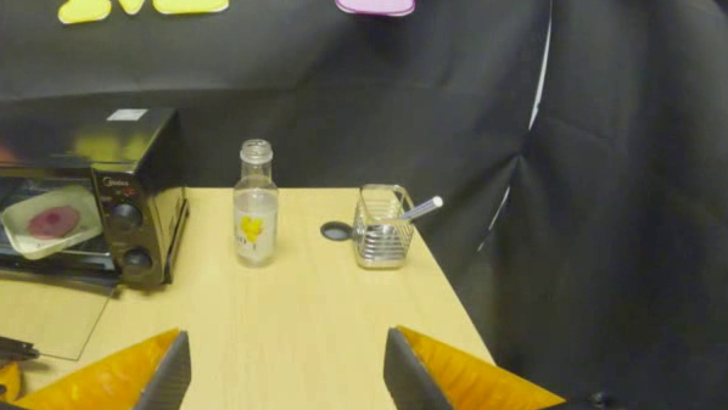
### Does pixel (x=475, y=262) appear deeper in the image than pixel (x=451, y=179)?
Yes

### Check if pixel (x=10, y=69) is closer to camera than pixel (x=66, y=212).
No

### From where the camera stands, is pixel (x=486, y=107) or pixel (x=77, y=141) closer?
Pixel (x=77, y=141)

